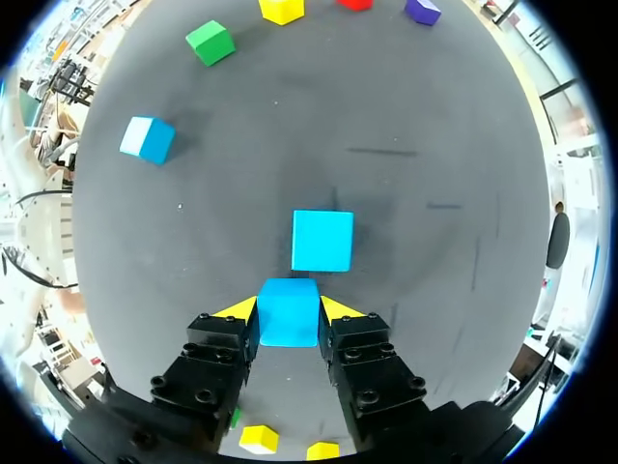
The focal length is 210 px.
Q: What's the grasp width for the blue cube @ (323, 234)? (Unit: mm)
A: 28 mm
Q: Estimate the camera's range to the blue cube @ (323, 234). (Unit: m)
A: 0.096 m
